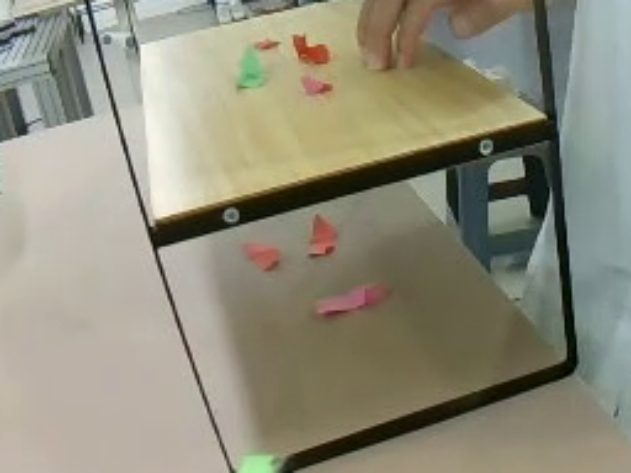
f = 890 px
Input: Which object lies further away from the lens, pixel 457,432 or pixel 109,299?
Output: Pixel 109,299.
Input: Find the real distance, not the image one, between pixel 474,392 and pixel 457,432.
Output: 0.027 meters.
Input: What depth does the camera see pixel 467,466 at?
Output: 0.456 meters.
